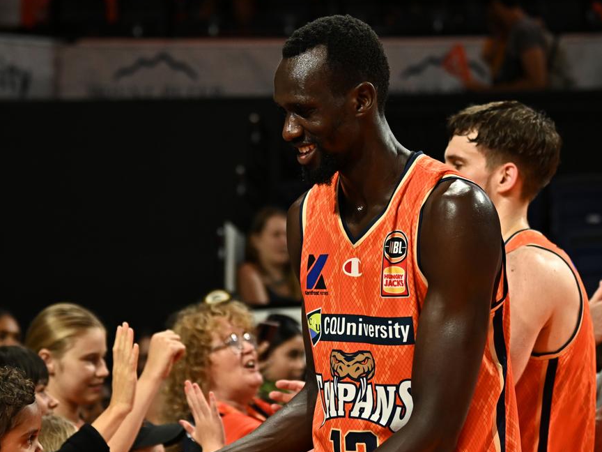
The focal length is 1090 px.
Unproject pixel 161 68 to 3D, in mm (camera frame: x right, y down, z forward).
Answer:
(-1372, -1551, 10746)

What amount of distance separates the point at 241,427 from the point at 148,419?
40.2 inches

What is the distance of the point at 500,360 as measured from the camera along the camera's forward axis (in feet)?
8.34

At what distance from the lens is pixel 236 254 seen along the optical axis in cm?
813

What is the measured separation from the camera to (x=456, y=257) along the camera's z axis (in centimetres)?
236

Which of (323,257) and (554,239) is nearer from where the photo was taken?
(323,257)

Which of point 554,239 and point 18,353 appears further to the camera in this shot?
point 554,239

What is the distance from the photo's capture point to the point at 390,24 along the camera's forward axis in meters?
11.4

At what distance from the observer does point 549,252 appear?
323 cm

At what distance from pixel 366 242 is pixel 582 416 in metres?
1.08

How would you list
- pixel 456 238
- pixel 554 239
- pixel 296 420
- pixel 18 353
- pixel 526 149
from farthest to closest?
pixel 554 239
pixel 18 353
pixel 526 149
pixel 296 420
pixel 456 238

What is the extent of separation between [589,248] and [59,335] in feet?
18.9

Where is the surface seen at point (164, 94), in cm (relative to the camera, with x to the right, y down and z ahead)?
(-135, -129, 1071)

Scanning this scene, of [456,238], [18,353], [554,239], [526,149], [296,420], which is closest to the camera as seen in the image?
[456,238]

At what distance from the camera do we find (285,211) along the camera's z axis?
8.76 meters

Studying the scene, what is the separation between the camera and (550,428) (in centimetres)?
316

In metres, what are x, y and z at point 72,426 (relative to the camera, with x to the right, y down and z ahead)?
(-0.89, 0.78, 4.25)

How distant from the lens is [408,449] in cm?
233

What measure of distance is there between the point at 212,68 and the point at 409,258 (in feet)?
27.8

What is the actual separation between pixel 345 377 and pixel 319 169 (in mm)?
488

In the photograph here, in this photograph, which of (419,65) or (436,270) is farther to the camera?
(419,65)

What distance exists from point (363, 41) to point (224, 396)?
106 inches

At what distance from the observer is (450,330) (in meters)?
2.35
